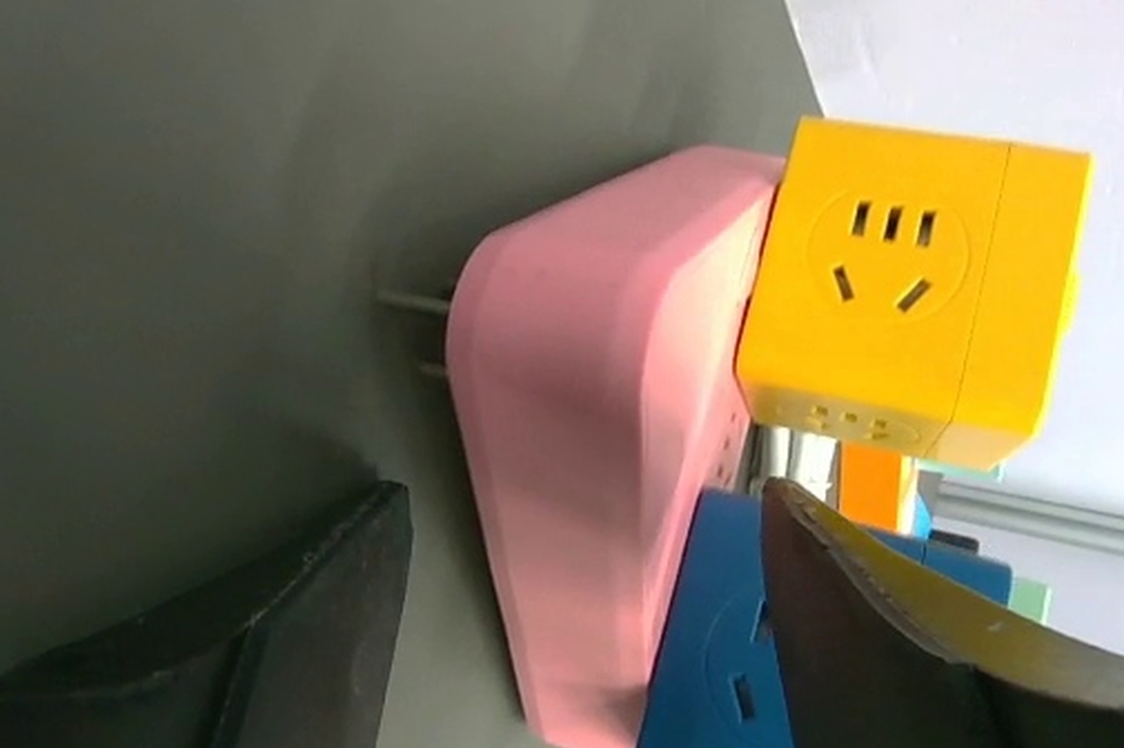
Scanning the photo from the right edge inward, does the pink plastic plug show up earlier than the yellow cube near [915, 286]?
[1] yes [2] no
[2]

In an unmirrored copy of the camera image, which side of the yellow cube near [915, 286] would the pink plastic plug appear on: right or left?
[1] left [2] right
[1]

